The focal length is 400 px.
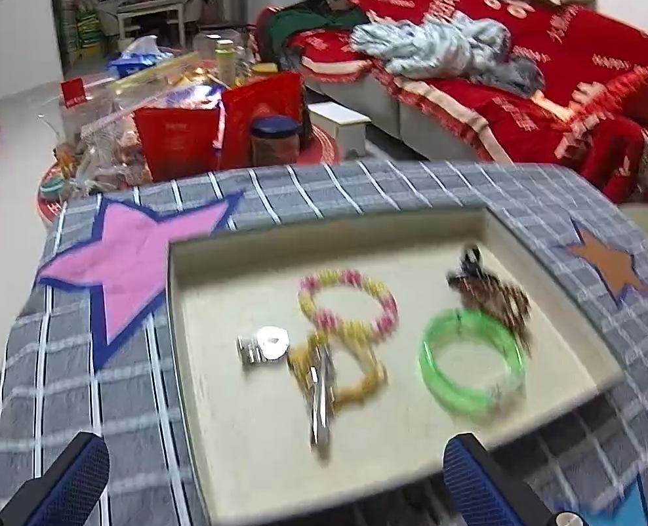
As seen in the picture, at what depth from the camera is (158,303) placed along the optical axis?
0.286 metres

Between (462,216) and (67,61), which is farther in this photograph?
(67,61)

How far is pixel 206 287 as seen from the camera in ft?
0.985

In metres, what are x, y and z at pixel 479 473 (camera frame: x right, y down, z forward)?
(0.040, 0.050, 0.085)

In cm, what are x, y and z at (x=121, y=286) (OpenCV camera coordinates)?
(-16.3, 1.5, 29.7)

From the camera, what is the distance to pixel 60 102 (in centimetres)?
68.2

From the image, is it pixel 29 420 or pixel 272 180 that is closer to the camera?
pixel 29 420

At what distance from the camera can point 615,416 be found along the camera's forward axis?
0.234 metres

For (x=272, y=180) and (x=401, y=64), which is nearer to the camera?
(x=272, y=180)

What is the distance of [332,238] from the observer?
1.096ft

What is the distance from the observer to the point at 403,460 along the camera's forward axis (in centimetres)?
20.4

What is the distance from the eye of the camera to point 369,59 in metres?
1.689

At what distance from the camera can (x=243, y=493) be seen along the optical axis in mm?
182

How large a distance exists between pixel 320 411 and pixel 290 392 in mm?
26

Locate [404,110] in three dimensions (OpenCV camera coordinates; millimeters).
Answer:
(338, -631, 1566)

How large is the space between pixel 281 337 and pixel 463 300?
0.149 m

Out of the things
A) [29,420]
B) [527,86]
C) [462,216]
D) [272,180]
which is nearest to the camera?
[29,420]

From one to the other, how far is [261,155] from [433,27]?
1215 millimetres

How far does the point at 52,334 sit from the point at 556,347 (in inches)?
15.46

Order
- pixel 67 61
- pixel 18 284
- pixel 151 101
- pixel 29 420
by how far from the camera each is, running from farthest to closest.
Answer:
pixel 67 61 → pixel 18 284 → pixel 151 101 → pixel 29 420

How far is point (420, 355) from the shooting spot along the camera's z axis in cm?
25.6

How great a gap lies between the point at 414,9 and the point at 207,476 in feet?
8.740

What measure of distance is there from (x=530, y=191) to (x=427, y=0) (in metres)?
2.164
